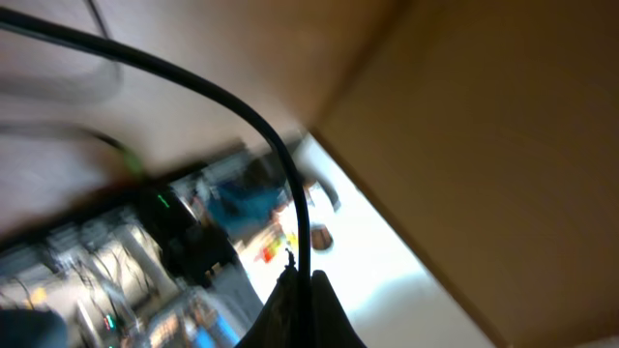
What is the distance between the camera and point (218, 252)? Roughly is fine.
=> About 17 in.
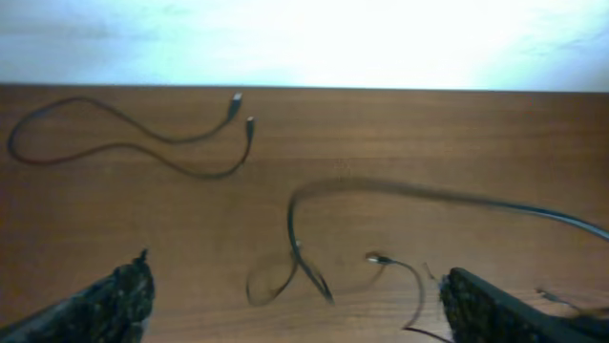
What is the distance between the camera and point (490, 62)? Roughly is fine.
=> About 22 in.
